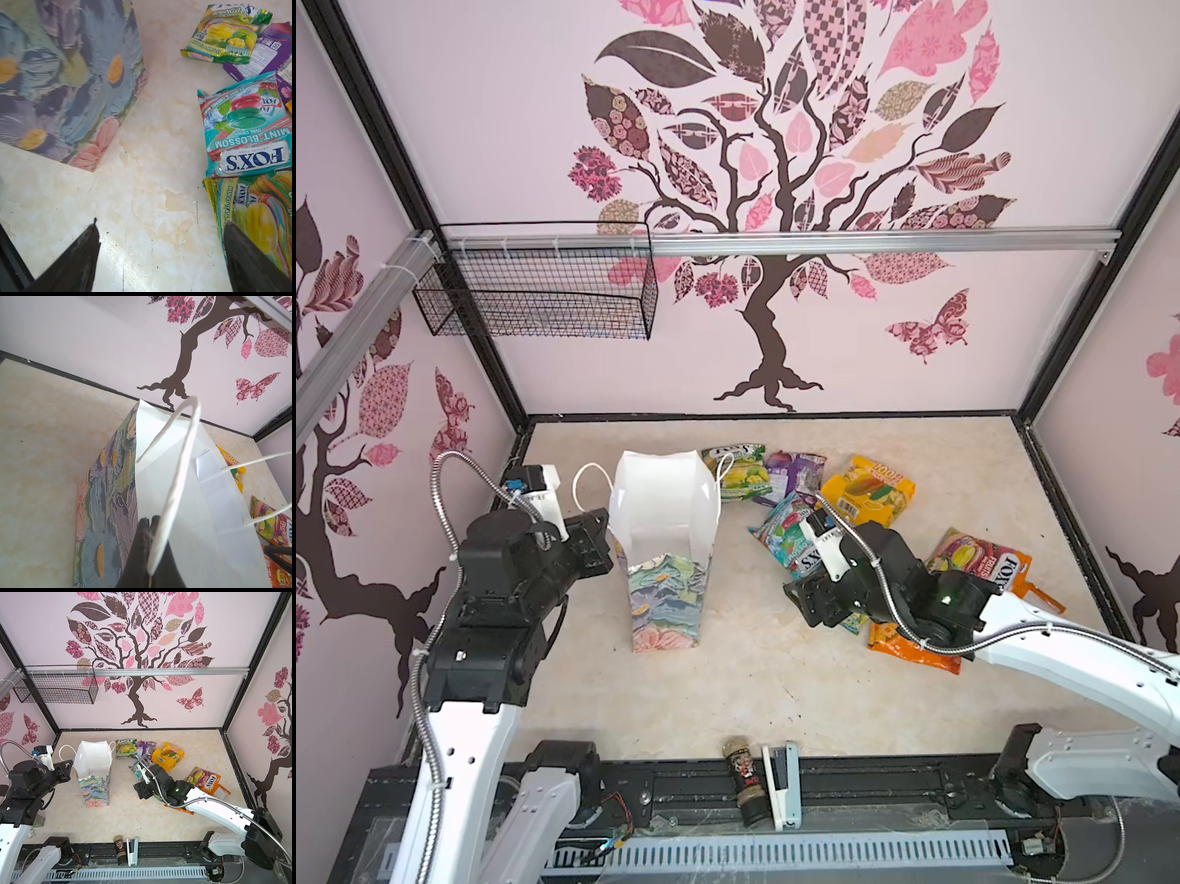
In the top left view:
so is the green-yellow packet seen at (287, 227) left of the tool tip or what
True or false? false
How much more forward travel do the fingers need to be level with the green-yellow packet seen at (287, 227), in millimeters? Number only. 62
